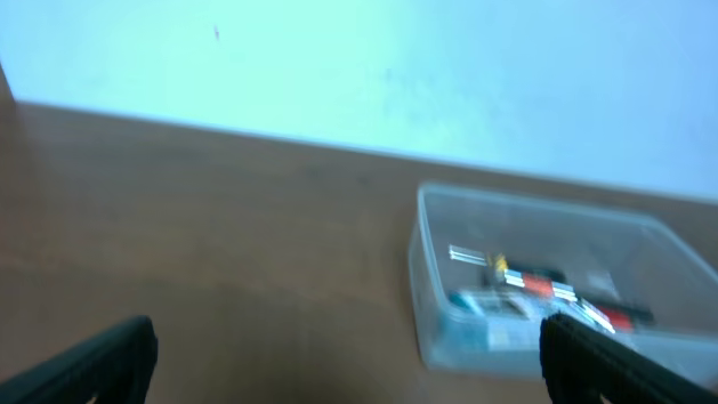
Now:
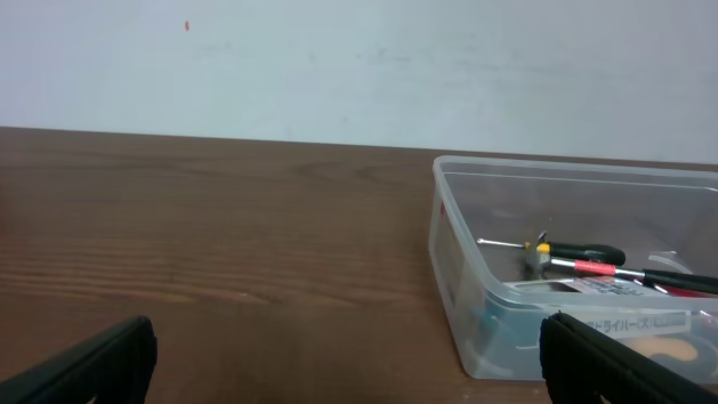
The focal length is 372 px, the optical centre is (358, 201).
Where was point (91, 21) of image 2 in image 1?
[132, 20]
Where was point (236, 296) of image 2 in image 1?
[250, 284]
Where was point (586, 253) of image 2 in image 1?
[534, 274]
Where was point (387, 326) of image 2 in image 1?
[367, 319]
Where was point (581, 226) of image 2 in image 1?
[538, 249]
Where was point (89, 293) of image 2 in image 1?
[134, 271]
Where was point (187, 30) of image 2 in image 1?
[216, 37]
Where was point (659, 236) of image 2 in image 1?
[601, 264]
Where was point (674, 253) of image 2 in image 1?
[607, 275]
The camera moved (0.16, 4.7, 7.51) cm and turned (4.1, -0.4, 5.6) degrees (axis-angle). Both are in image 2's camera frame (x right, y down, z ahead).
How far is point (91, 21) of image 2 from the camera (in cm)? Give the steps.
Same point in image 1: (132, 20)
Lens distortion: small
With the camera's turn undone = (132, 20) rotated by (-4.1, 0.4, -5.6) degrees = (127, 74)
Disparity in y = 74 - 21 = 53 px
Pixels from centre = 74 - 201 = -127 px
Depth = (focal length * move down - pixels from centre * move ahead) / disparity = (372 * 4.7 - (-127) * 7.51) / 53 = (1748.4 - (-953.77)) / 53 = 2702.17 / 53 = 51.0 cm
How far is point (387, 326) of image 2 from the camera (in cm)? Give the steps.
Same point in image 1: (367, 319)
Lens distortion: small
With the camera's turn undone = (367, 319) rotated by (-4.1, 0.4, -5.6) degrees = (383, 347)
Disparity in y = 347 - 326 = 21 px
Pixels from centre = 347 - 201 = 146 px
Depth = (focal length * move down - pixels from centre * move ahead) / disparity = (372 * 4.7 - 146 * 7.51) / 21 = (1748.4 - 1096.46) / 21 = 651.94 / 21 = 31.0 cm
